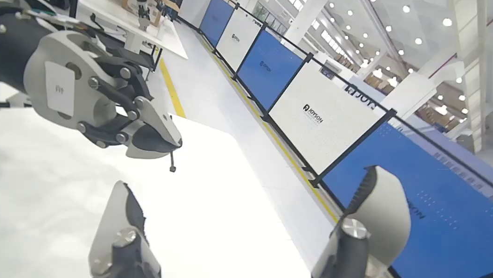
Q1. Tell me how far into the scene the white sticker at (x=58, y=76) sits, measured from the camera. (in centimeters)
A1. Roughly 18 cm.

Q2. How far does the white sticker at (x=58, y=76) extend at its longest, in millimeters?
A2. Roughly 43 mm.

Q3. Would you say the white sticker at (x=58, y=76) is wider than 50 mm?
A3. No.

